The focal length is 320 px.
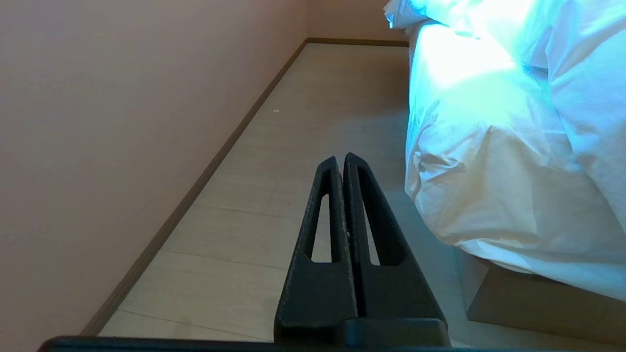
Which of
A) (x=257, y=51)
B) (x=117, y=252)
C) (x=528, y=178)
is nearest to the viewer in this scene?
(x=528, y=178)

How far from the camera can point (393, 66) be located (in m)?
2.059

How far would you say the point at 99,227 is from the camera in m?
0.799

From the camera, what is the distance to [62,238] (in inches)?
27.80

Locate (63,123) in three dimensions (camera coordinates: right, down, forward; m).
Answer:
(-0.526, -0.121, 0.667)

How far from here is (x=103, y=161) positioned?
78.2 centimetres

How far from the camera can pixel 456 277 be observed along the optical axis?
0.911 metres

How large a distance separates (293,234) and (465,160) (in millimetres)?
671

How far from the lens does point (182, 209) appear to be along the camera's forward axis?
1124 mm

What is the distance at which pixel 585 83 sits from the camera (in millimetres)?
397

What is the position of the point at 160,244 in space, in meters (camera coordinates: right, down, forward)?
(-0.492, 0.205, 1.025)

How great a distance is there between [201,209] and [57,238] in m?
0.474

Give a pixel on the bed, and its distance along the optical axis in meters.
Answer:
[533,303], 0.709 meters

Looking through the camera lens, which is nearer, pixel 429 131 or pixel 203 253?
pixel 429 131

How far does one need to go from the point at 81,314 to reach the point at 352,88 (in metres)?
1.554

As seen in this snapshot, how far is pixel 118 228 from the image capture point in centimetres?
86.1

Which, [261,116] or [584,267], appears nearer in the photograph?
[584,267]

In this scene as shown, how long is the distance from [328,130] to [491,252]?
107.8 centimetres
